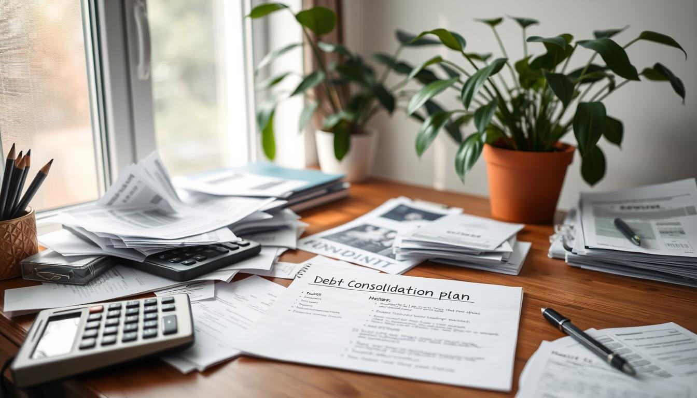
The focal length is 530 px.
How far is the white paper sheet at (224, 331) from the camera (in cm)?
70.9
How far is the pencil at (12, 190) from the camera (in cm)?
79.8
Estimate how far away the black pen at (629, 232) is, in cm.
92.4
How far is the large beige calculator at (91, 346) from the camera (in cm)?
60.9
